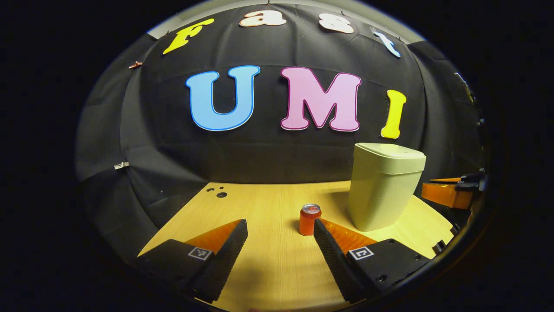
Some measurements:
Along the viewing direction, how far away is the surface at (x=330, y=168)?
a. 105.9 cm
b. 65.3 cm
b
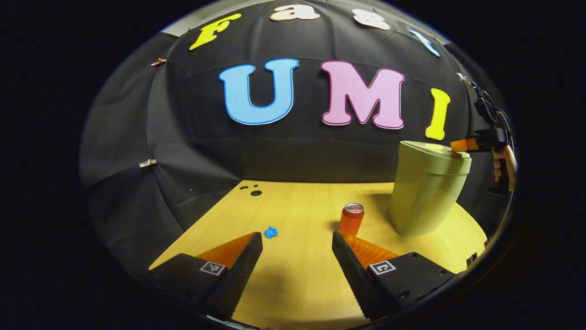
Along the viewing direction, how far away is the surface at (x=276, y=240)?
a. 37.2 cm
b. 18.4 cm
a
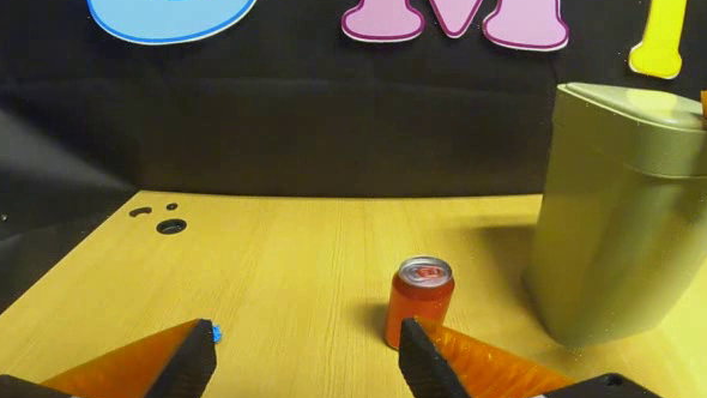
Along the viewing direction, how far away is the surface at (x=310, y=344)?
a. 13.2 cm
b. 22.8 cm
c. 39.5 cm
c
